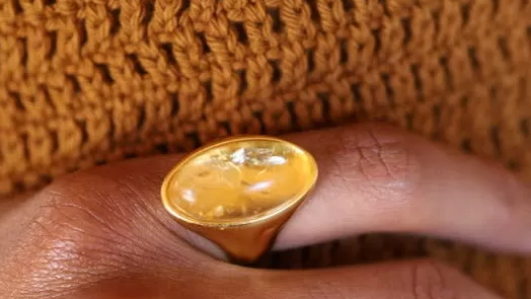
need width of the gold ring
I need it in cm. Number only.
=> 2.4
